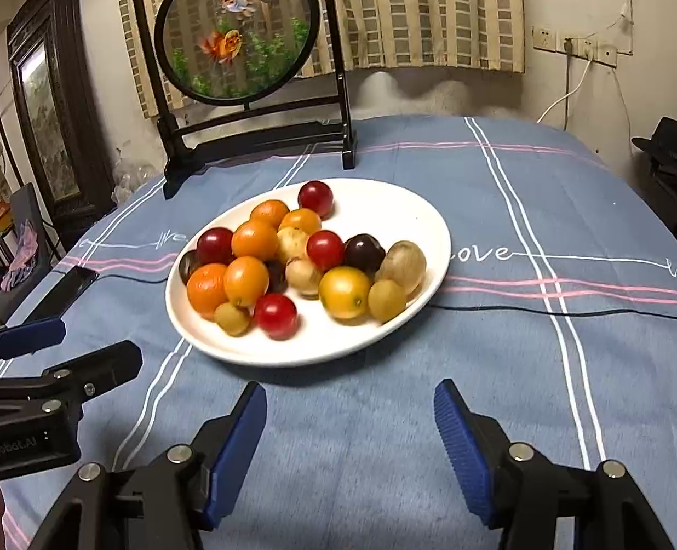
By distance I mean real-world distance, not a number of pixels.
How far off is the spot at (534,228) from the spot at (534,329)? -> I'd say 13.7 cm.
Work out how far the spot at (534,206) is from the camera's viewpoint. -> I'd say 33.2 cm.
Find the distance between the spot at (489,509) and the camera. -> Close to 5.5 cm.
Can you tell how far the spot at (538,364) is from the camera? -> I'd estimate 19.2 cm.
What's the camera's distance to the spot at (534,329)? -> It's roughly 21.4 cm from the lens.
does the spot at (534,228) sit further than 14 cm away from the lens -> yes
